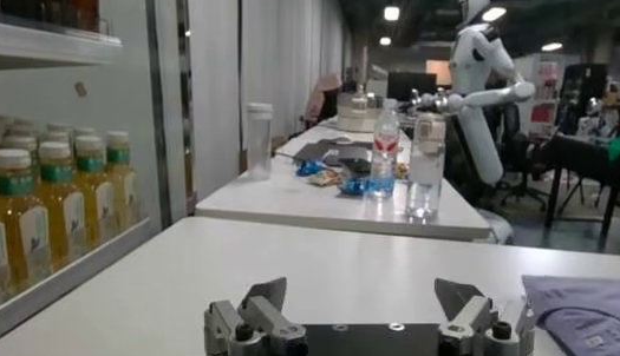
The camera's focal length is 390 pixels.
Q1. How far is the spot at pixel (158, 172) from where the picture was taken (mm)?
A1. 2086 mm

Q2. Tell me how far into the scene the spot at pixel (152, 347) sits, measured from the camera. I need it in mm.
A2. 373 mm

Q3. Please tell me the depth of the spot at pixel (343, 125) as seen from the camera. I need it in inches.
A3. 92.9 in

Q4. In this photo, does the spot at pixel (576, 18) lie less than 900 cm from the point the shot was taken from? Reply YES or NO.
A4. YES

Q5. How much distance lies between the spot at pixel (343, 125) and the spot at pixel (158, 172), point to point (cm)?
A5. 106.4 cm

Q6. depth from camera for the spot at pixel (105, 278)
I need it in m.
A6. 0.494 m

